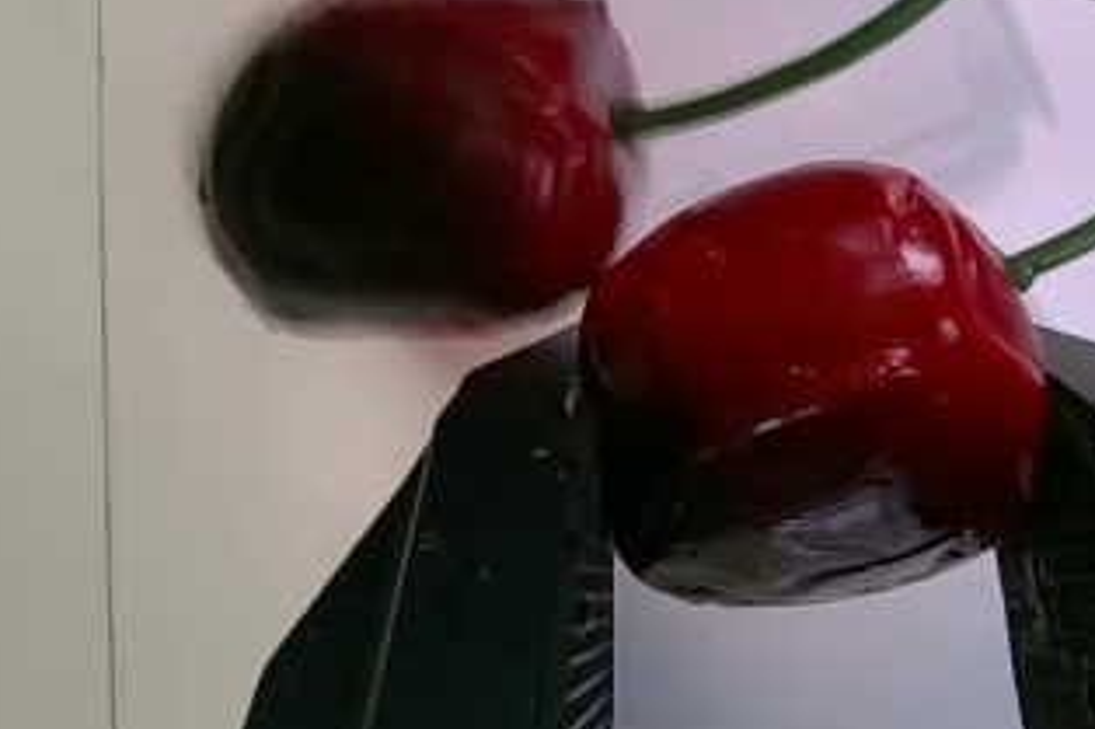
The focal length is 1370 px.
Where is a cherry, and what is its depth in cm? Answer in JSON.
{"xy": [814, 364], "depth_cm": 7.4}
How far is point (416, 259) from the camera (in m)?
0.086
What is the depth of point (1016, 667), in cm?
9.0
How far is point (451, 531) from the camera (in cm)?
7.6
